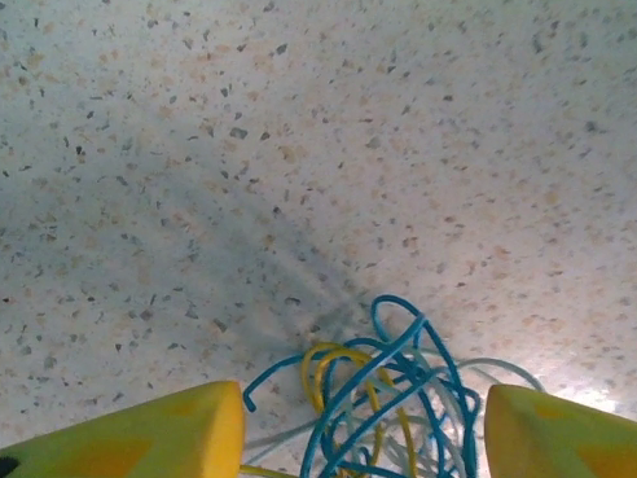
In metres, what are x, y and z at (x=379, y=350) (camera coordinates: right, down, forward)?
(0.018, 0.033, 0.149)

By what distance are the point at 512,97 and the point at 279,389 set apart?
0.375 ft

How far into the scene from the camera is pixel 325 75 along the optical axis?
0.492 ft

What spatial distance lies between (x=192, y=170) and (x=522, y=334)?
112mm

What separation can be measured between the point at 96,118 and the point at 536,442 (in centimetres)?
13.7

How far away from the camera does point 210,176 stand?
149 millimetres

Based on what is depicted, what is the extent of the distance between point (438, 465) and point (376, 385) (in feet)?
0.101

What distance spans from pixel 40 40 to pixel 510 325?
6.36 inches

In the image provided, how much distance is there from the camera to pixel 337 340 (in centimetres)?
15.1

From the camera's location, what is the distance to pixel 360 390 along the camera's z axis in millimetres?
147

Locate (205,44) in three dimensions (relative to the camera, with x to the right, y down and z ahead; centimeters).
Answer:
(-3.3, -5.7, 14.8)

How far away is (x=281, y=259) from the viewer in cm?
15.0

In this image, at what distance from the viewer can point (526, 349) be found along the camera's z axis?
154mm

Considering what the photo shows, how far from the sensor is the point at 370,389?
14.3cm

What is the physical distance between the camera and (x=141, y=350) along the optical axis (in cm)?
14.8

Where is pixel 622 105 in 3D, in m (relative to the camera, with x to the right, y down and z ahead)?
(0.099, -0.043, 0.155)

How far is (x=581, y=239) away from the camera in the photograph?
0.508 ft

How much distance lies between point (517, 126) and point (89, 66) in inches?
5.05
